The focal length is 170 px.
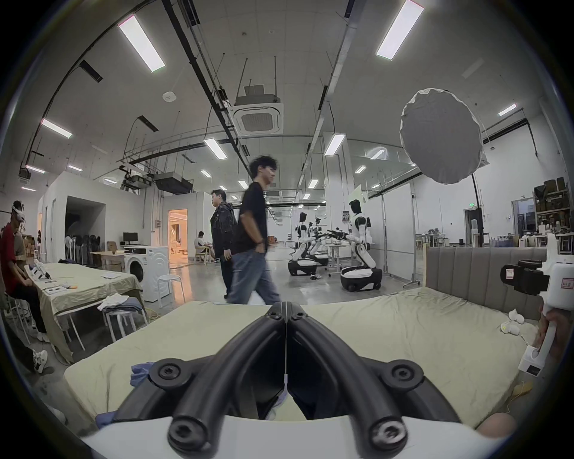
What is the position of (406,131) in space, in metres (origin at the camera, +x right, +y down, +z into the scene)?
(1.110, -0.925, 1.145)

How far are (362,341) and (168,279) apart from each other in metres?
2.268

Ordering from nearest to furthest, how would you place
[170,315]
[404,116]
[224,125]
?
1. [170,315]
2. [404,116]
3. [224,125]

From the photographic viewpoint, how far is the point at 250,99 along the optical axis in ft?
8.337

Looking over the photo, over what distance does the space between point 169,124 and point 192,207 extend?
379.9cm

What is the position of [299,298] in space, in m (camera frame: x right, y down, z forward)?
(0.197, 1.103, 2.601)

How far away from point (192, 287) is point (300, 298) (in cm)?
236.3

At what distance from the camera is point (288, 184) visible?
9175mm

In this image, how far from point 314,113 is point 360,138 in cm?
284.7

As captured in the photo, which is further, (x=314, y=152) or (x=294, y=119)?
(x=314, y=152)

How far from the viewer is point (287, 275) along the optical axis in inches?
169.29

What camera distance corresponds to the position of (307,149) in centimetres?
733.5

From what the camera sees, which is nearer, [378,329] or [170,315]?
[378,329]

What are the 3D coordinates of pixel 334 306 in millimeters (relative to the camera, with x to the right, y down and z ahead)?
(324, 523, 1063)

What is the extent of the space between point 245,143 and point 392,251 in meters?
7.217

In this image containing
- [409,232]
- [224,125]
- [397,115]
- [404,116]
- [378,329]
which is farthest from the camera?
[397,115]

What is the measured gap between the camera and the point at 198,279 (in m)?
3.850

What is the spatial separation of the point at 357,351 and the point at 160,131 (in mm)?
8233

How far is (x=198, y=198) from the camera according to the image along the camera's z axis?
6.928 m

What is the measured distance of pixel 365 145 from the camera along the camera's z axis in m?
7.102

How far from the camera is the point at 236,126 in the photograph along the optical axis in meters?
3.070

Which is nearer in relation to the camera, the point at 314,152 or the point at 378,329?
the point at 378,329

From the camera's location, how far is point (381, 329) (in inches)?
26.36
